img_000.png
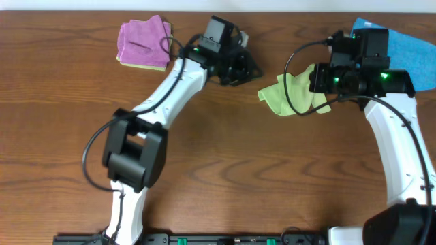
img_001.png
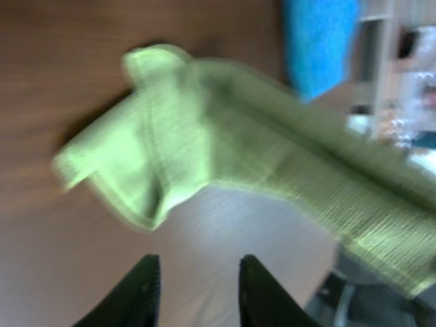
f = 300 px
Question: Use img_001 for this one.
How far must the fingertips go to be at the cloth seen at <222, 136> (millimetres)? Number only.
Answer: 170

